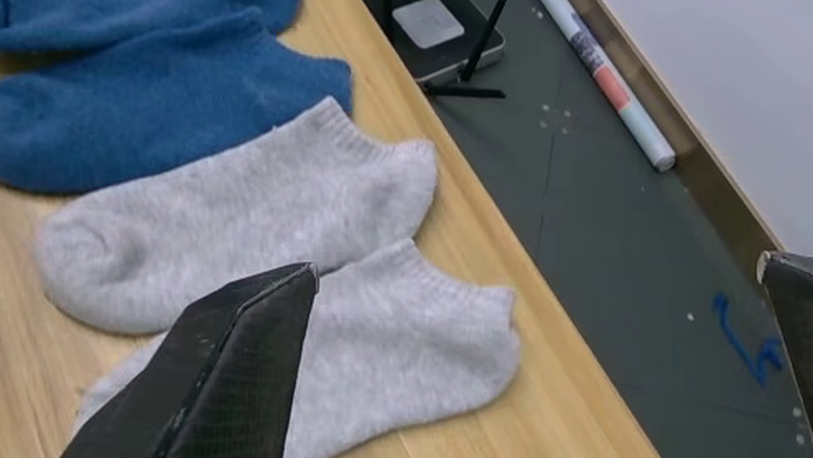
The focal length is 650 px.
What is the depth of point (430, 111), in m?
0.389
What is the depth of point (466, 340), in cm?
30.7
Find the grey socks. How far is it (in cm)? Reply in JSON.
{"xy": [242, 221], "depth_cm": 31.6}
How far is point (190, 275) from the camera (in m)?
0.297
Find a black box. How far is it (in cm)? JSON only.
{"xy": [433, 18], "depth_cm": 120.5}
